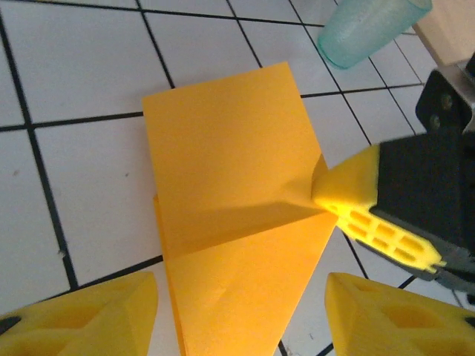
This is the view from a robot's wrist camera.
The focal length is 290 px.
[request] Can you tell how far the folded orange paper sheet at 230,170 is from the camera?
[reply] 6.4 in
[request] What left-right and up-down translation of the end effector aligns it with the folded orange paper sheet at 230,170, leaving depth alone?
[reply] 0.2 in to the left; 0.2 in up
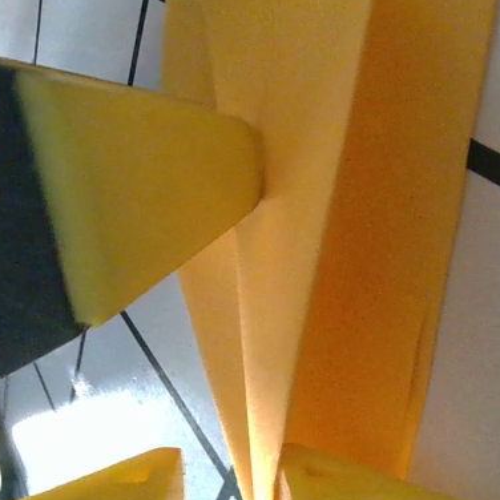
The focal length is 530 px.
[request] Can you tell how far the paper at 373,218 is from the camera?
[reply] 3.5 in
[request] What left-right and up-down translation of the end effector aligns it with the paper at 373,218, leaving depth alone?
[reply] 1.0 in to the right; 1.6 in up
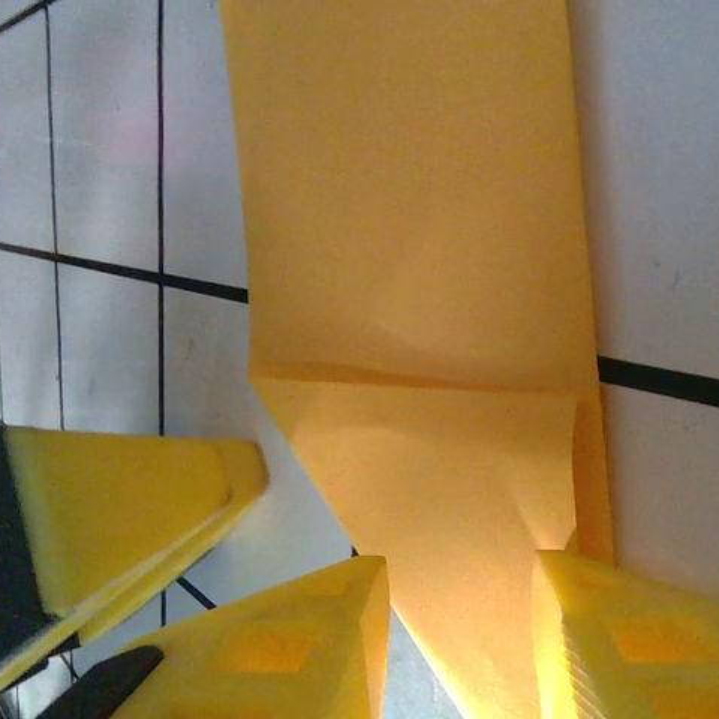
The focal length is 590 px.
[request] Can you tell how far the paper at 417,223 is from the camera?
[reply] 4.5 in
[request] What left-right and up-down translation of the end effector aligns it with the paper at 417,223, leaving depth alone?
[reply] 0.3 in to the left; 1.8 in up
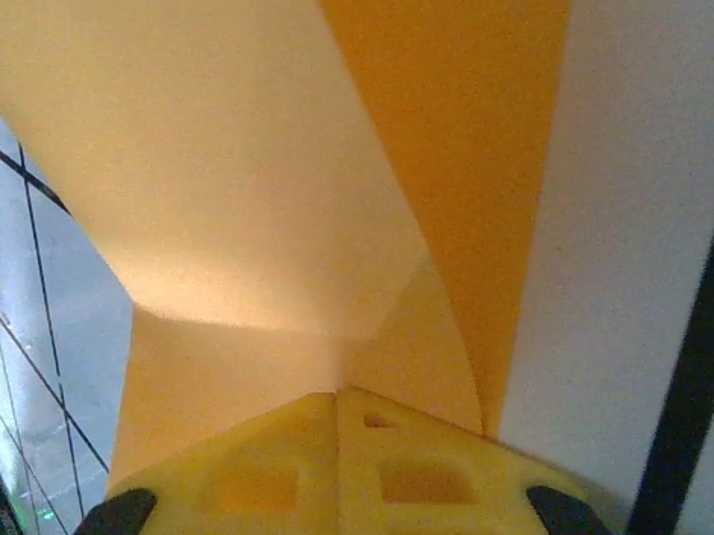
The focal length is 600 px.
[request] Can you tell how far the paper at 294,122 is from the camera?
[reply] 3.1 in
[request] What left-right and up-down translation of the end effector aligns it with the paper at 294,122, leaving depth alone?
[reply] 0.2 in to the left; 1.8 in up
